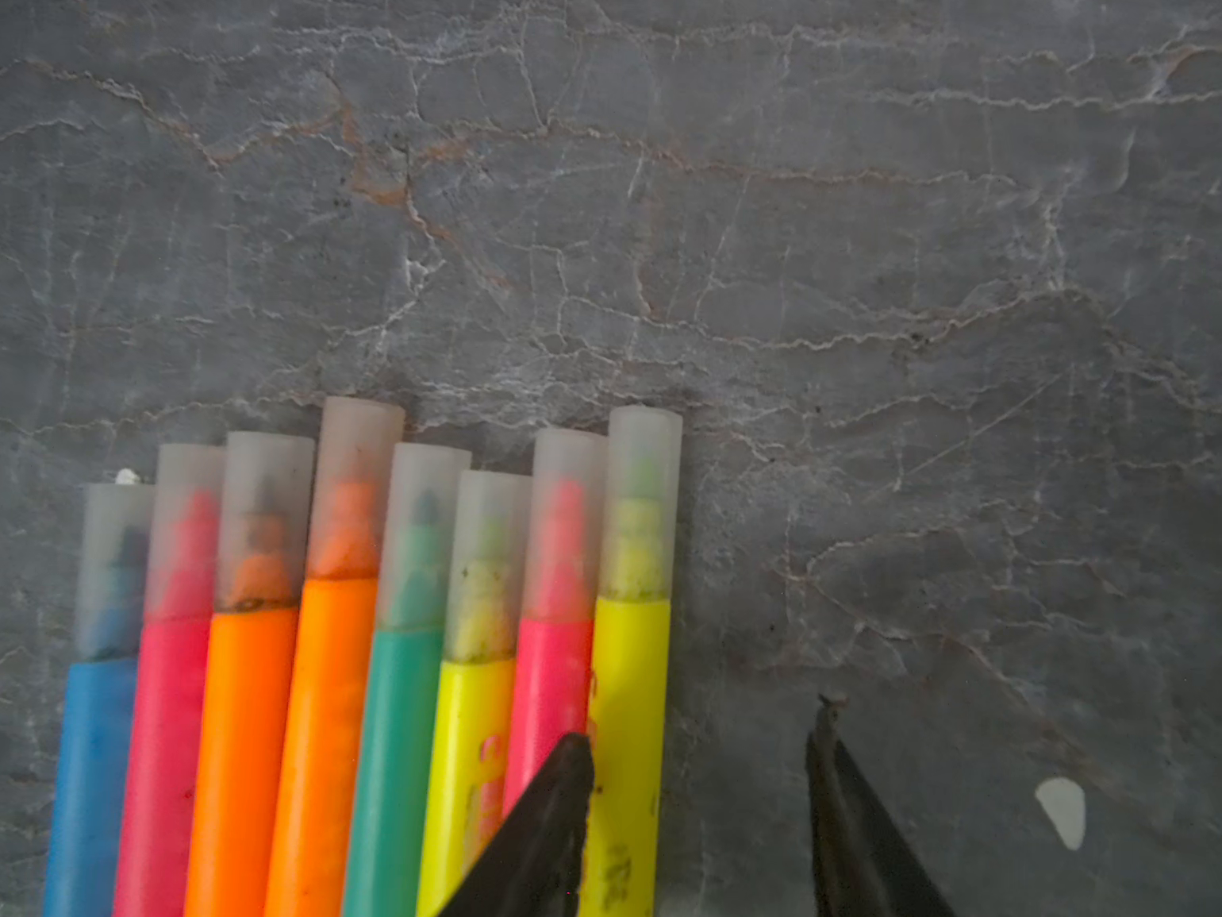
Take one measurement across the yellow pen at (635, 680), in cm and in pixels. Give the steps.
Actual size ≈ 1.4 cm
Edge pixels: (590, 678), (665, 682)
Size in the image = √((665 - 590)² + (682 - 678)²) = 75 px
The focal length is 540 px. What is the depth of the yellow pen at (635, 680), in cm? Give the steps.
Distance from the camera = focal length · actual size / size in the image = 540 · 1.4 / 75 = 10.1 cm
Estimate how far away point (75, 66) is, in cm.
14.4
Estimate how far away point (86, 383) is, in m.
0.135
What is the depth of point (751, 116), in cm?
12.3
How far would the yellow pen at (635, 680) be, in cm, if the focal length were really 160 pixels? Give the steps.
Distance from the camera = focal length · actual size / size in the image = 160 · 1.4 / 75 = 3.0 cm
